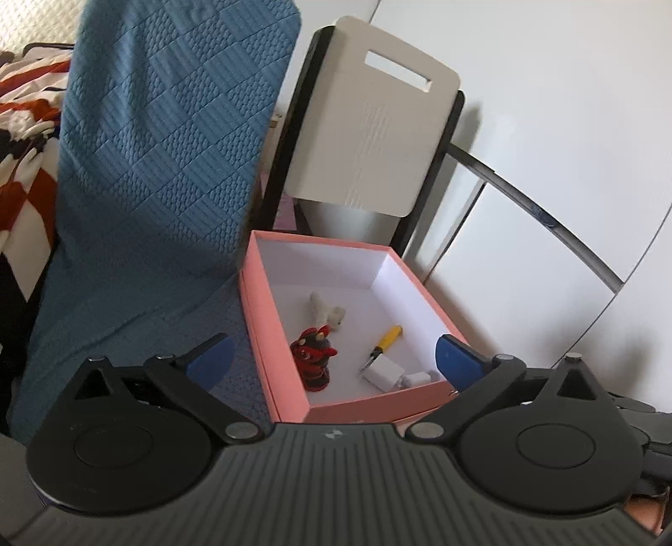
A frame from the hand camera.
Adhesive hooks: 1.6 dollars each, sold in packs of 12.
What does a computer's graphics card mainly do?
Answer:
It renders the images and video shown on the screen.
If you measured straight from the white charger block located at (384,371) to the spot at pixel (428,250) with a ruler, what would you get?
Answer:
Approximately 0.404 meters.
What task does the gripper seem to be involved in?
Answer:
Picking or placing small items in a box
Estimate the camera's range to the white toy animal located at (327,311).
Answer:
Approximately 0.545 meters.
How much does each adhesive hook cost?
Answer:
1.6 dollars
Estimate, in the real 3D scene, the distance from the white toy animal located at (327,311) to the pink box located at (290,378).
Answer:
Approximately 0.219 meters.
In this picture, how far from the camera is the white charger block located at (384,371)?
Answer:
Approximately 0.481 meters.
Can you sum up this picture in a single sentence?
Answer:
A black gripper with two open jaws faces an open box holding a few small items, with a fabric-draped seat and white panels around it.
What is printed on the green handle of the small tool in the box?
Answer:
The handle is yellow, not green, and no print is visible.
